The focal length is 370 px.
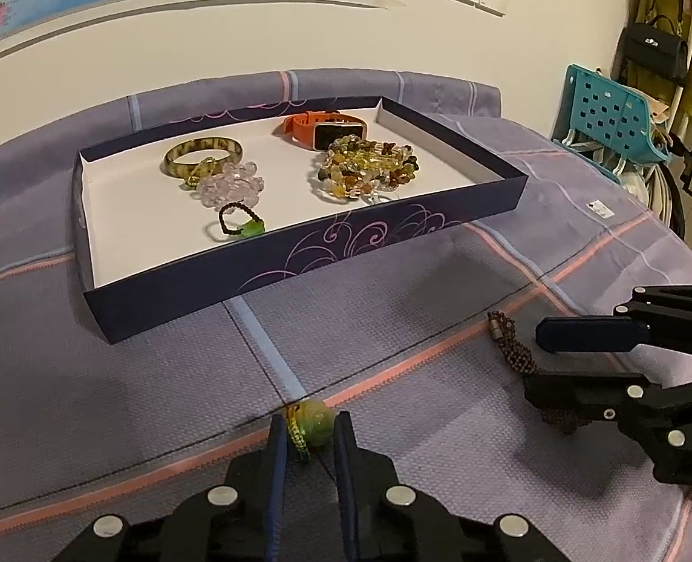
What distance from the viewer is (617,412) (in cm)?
10.7

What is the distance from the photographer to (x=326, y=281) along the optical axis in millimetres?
184

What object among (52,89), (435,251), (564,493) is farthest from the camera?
(52,89)

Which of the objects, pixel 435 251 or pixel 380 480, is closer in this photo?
pixel 380 480

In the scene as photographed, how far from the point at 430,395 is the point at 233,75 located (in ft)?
1.24

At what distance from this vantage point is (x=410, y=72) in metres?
0.47

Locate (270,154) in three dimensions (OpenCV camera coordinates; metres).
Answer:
(-0.058, -0.104, 0.284)

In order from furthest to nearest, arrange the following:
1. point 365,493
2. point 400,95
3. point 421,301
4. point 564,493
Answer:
point 400,95 > point 421,301 > point 564,493 > point 365,493

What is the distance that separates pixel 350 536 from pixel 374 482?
17mm

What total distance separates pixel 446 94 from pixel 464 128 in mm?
140

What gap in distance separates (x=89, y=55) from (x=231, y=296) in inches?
12.09

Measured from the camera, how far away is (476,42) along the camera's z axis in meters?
0.50

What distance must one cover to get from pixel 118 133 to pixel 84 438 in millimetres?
303

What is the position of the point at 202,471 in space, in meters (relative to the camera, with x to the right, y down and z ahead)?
(-0.048, 0.064, 0.106)

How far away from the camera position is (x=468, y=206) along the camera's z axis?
0.766 feet

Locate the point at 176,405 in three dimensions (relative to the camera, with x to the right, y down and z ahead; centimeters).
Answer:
(-6.4, 4.6, 12.3)

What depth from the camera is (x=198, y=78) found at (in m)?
0.33

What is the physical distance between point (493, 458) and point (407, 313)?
7.8 cm

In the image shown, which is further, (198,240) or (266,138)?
(266,138)

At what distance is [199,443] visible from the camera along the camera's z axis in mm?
113

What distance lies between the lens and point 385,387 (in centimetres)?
14.3

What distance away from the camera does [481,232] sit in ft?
0.79

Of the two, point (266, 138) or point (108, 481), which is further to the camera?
point (266, 138)
